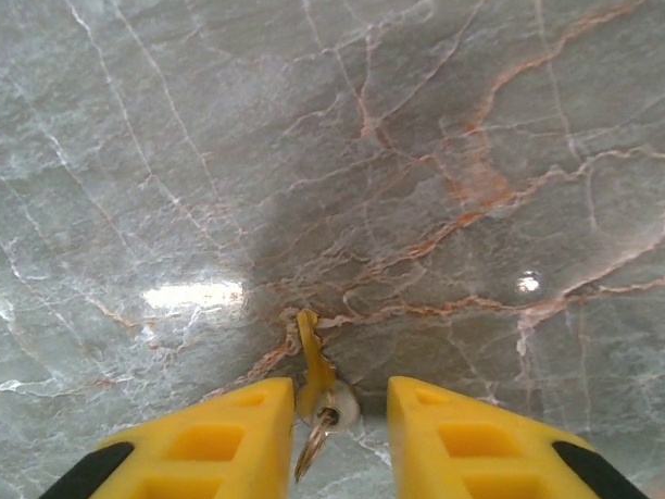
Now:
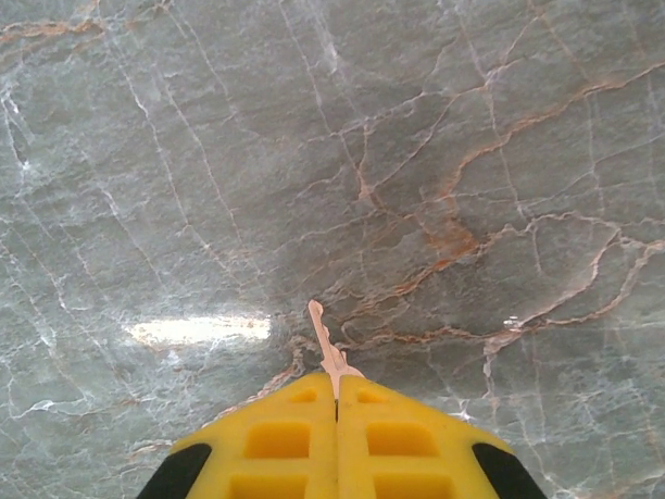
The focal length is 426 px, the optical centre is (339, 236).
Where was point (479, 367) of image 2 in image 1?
[512, 345]
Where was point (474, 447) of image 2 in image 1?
on the gripper
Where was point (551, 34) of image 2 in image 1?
out of view
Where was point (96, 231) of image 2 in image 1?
[44, 184]
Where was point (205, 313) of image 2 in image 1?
[181, 282]
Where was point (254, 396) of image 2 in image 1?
[243, 377]
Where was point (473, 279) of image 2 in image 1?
[507, 237]
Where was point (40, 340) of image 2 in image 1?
out of view
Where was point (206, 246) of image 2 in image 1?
[176, 200]
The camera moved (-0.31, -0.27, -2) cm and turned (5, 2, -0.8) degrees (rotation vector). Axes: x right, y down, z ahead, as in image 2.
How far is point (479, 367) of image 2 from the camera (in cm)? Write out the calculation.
In image 1: (512, 345)
Lens distortion: small
Without the rotation = (512, 345) rotated by (-5, -2, 0.8) degrees = (497, 386)
Shift in y = 386 - 367 = 19 px
Pixels from centre = 386 - 236 = 150 px
Depth = (focal length * move down - pixels from centre * move ahead) / shift = (426 * (-0.27) - 150 * (-2)) / 19 = (-115.02 - (-300)) / 19 = 184.98 / 19 = 9.7 cm
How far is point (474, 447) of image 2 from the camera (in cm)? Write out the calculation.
In image 1: it moves with the camera, so can't triangulate
Estimated depth ~ 6.3 cm
